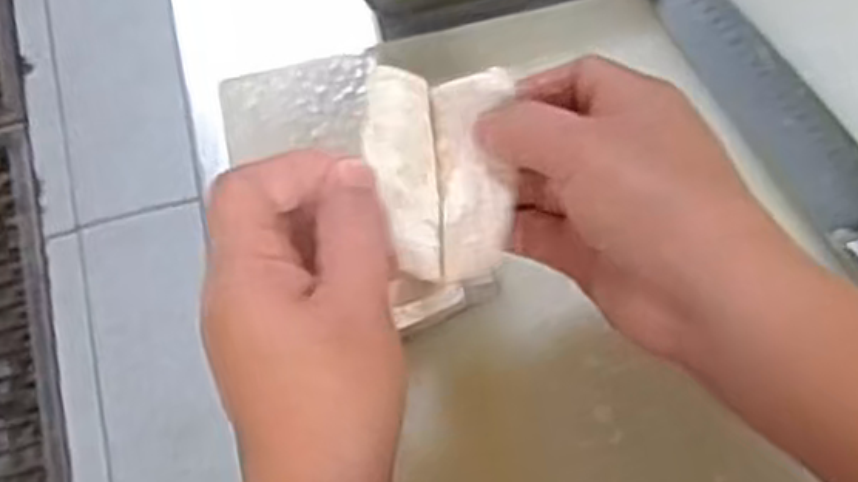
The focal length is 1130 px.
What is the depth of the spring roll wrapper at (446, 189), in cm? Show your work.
Endpoints: (446, 81), (445, 287)
True size ≈ 7.1 cm
Apparent size = √((446 − 445)² + (287 − 81)²) = 206 px
Distance from the camera = focal length × true size / apparent size = 1130 × 7.1 / 206 = 38.9 cm
